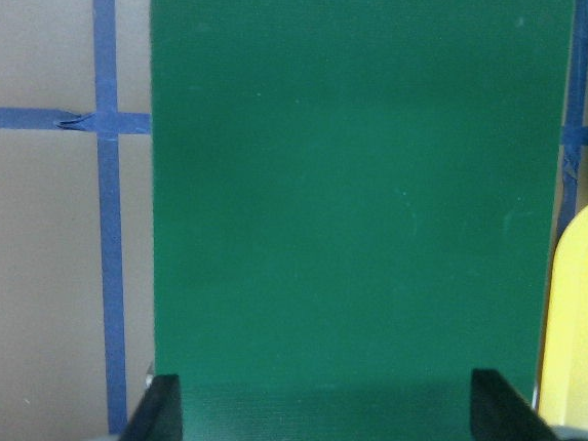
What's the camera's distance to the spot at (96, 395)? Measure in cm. 24.7cm.
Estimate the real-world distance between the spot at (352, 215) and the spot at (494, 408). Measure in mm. Straight line: 77mm.
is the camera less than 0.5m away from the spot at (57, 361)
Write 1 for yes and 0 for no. 1
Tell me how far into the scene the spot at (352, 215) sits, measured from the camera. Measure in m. I'd say 0.176m.
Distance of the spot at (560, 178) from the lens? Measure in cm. I'd estimate 24.9cm.
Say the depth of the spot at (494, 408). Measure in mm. 130mm, roughly.
